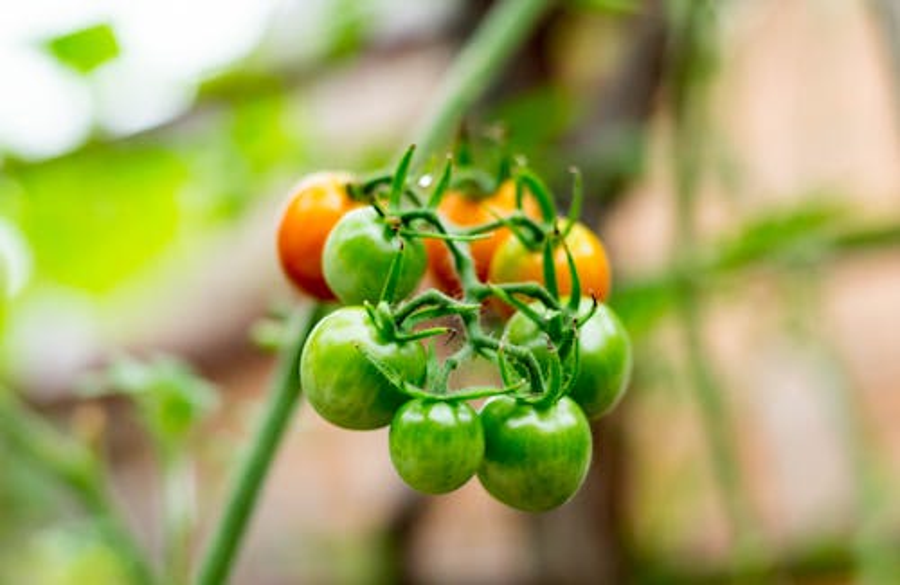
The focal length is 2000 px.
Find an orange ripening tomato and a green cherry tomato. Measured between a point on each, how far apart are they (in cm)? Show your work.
Orange ripening tomato: pixel (312, 229), depth ≈ 47.5 cm
Green cherry tomato: pixel (593, 357), depth ≈ 44.0 cm
Difference across the image ≈ 7.0 cm
Depth difference = 47.5 − 44.0 = 3.5 cm
Distance = √(difference across the image² + depth difference²) = √(7.0² + 3.5²) = 7.8 cm
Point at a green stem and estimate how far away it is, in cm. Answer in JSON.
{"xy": [179, 513], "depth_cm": 61.6}
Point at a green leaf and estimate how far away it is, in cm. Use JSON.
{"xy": [159, 395], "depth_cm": 60.5}
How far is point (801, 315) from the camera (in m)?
0.854
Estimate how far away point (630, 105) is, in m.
0.907
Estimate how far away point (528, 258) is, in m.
0.451
